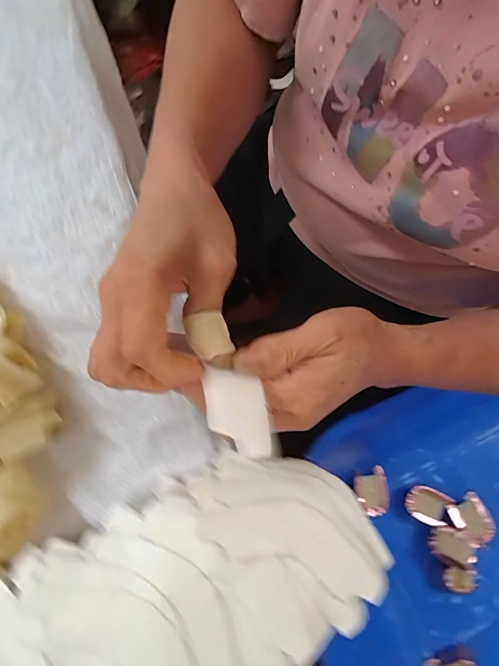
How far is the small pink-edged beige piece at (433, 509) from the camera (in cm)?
49.2
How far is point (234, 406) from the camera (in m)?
0.18
